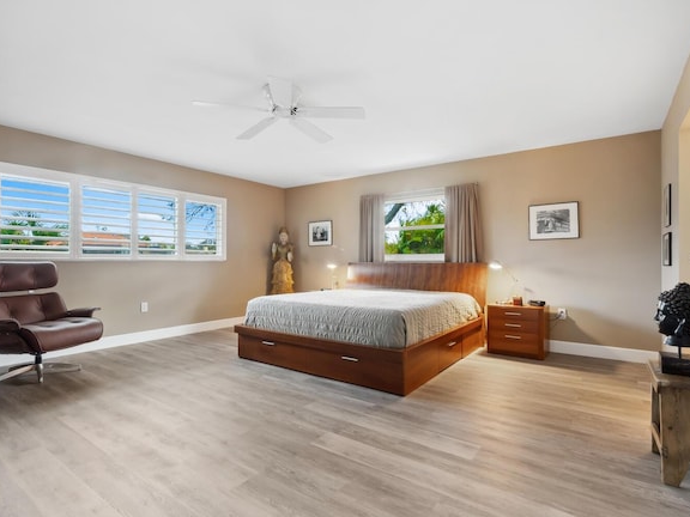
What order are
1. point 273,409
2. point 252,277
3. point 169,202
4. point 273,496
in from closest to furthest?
point 273,496 → point 273,409 → point 169,202 → point 252,277

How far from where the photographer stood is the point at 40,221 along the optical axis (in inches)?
168

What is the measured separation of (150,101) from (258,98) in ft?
3.24

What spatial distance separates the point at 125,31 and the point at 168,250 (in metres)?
3.59

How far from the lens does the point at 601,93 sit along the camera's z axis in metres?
3.11

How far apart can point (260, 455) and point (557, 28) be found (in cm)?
315

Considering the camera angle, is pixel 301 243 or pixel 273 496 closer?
pixel 273 496

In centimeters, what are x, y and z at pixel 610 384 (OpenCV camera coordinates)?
(239, 114, 323)

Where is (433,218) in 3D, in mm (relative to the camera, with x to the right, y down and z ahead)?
(1343, -610, 5517)

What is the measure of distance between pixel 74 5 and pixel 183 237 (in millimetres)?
3811

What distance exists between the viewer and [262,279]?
22.6 ft

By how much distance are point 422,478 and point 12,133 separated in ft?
17.2

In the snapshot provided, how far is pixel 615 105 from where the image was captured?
3.34m

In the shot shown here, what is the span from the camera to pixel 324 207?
264 inches

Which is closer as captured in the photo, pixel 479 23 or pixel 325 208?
pixel 479 23

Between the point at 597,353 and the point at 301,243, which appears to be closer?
the point at 597,353

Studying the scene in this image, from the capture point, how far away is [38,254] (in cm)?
425

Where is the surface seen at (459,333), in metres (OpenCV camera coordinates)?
(1.27, 0.83, 4.02)

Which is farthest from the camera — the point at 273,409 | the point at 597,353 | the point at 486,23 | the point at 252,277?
the point at 252,277

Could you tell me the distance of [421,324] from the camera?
3379 mm

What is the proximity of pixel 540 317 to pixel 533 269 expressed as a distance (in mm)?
772

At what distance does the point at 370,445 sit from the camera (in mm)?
2198

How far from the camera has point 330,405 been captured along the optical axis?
2843mm
